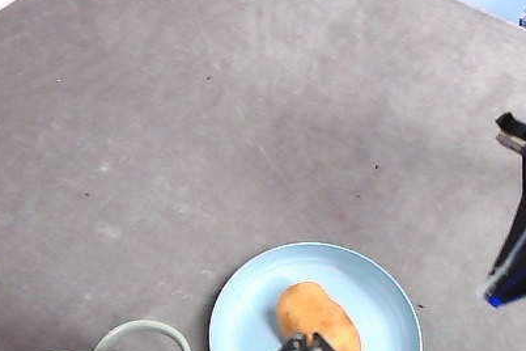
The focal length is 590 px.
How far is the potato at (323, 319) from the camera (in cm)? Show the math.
Actual span ≈ 7.9 cm
Edges: (278, 301), (359, 334)
Apparent span = √((359 - 278)² + (334 - 301)²) = 87 px
Distance = focal length · actual span / apparent span = 590 · 7.9 / 87 = 53.6 cm
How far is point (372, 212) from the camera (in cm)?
67.0
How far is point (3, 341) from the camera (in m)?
0.544
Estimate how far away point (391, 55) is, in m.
0.823
